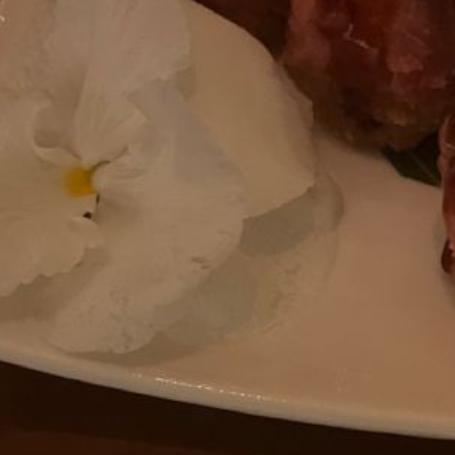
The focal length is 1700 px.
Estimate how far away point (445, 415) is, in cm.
26.6
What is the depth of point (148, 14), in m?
0.278
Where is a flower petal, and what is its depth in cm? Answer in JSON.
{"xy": [154, 232], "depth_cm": 27.0}
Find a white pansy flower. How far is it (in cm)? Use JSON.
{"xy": [91, 171], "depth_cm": 27.7}
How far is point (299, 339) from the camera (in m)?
0.280
